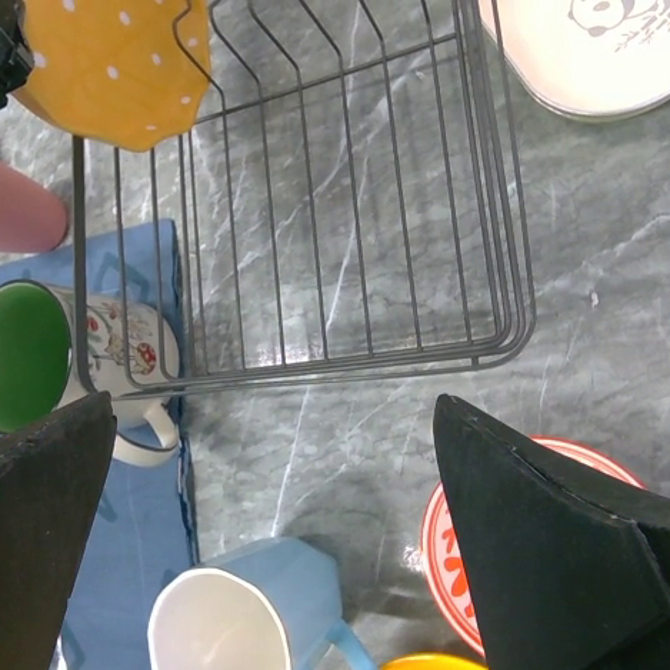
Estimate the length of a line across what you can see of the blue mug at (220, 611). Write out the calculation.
Actual span ≈ 11.0 cm
Edges: (152, 611), (342, 611)
Span in the image = 342 − 152 = 190 px
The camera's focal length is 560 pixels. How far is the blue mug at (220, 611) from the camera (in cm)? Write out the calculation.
Distance = focal length × actual span ÷ span in the image = 560 × 11.0 ÷ 190 = 32.4 cm
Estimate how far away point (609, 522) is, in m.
0.07
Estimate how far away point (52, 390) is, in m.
0.42
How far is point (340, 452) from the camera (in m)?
0.38
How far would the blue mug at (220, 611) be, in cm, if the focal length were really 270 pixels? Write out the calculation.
Distance = focal length × actual span ÷ span in the image = 270 × 11.0 ÷ 190 = 15.6 cm
